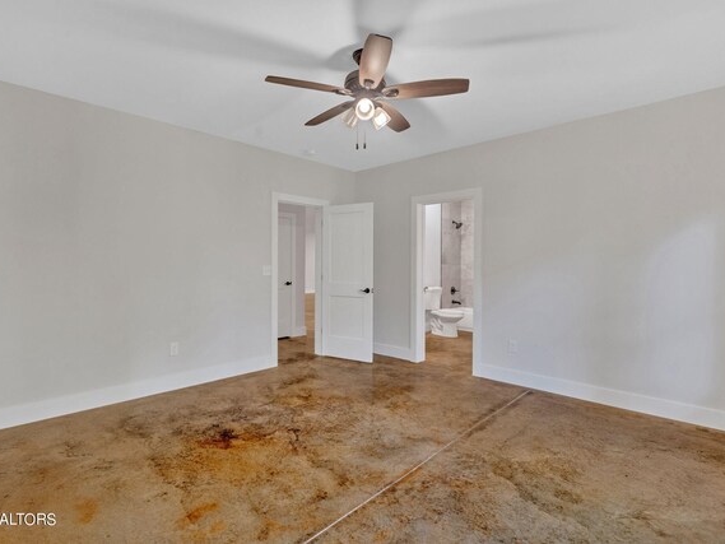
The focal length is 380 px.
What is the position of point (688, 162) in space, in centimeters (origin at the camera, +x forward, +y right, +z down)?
(316, 263, -89)

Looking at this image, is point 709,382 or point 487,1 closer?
point 487,1

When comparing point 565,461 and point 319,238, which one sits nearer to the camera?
point 565,461

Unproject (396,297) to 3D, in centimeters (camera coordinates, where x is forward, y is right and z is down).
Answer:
(507, 45, 34)

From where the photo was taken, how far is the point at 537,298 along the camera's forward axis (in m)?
3.91

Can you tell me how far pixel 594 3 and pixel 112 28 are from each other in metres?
2.69

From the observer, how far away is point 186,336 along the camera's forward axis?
382cm

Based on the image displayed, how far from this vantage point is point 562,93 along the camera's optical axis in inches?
122

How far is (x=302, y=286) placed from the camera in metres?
6.56

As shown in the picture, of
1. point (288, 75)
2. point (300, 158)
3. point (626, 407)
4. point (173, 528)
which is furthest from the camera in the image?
point (300, 158)

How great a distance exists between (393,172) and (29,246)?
12.9 ft

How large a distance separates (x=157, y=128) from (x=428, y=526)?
12.8ft

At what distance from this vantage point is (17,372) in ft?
9.33

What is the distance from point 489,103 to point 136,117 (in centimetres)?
319

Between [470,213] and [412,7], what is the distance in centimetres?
579

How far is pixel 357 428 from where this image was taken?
2907mm

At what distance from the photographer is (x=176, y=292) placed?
375 cm

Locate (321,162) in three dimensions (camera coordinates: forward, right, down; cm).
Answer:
(503, -55, -146)

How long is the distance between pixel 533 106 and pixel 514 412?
2.64m

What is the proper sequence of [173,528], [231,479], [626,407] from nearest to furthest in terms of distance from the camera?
[173,528] → [231,479] → [626,407]

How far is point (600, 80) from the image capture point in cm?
288

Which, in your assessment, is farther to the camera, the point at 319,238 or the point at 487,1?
the point at 319,238

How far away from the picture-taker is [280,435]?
109 inches
